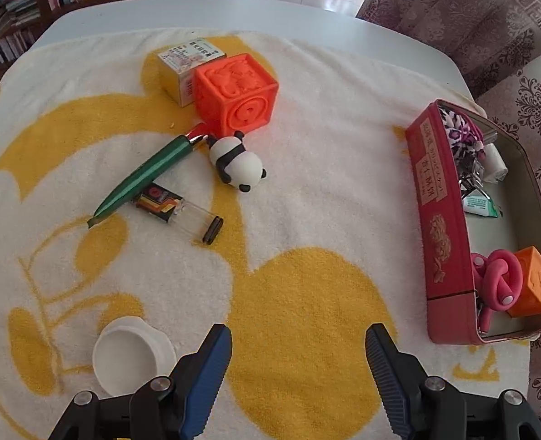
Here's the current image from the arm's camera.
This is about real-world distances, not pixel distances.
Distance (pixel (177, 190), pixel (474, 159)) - 288 millimeters.
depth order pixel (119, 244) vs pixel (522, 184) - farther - Pixel (522, 184).
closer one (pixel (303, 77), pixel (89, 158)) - Pixel (89, 158).
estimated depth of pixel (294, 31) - 331 millimeters.
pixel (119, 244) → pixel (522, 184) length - 457 millimeters.
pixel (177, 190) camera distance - 218 millimeters.
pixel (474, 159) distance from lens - 231 millimeters.
